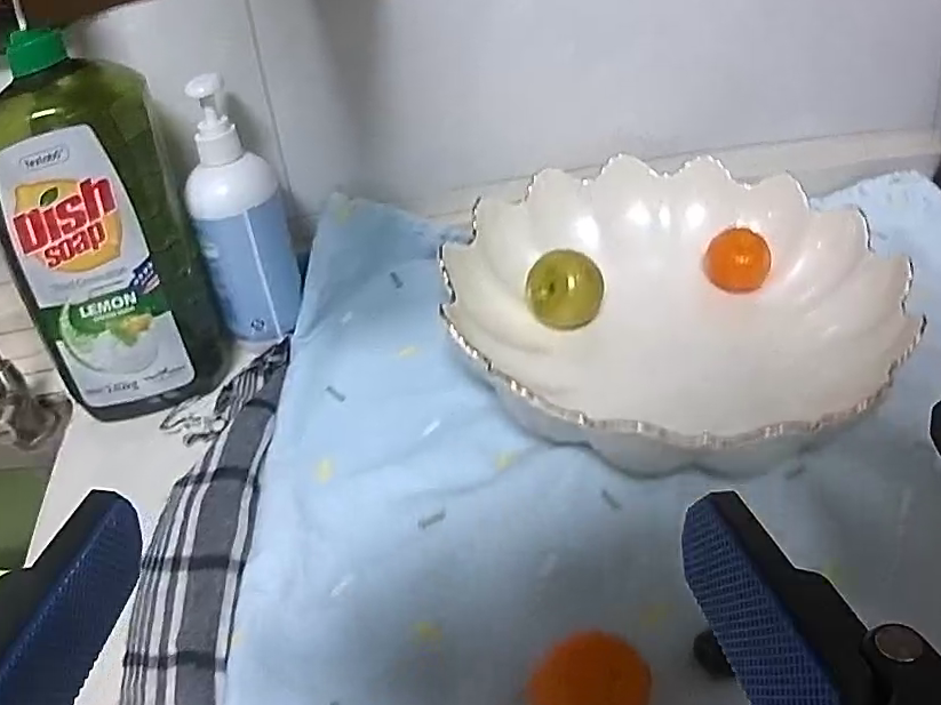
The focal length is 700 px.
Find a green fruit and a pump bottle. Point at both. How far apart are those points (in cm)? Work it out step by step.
Green fruit: pixel (564, 290), depth: about 41.4 cm
Pump bottle: pixel (236, 209), depth: about 40.7 cm
Difference across the image: about 20.1 cm
Depth difference = 41.4 - 40.7 = 0.7 cm
Distance = sqrt(difference across the image^2 + depth difference^2) = sqrt(20.1^2 + 0.7^2) = 20.1 cm
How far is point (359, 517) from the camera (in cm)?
33.8
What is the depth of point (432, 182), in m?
0.50
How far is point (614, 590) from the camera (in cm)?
28.5
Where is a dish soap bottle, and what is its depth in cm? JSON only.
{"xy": [87, 234], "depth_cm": 35.6}
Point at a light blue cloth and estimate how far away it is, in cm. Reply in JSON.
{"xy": [420, 552], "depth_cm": 31.5}
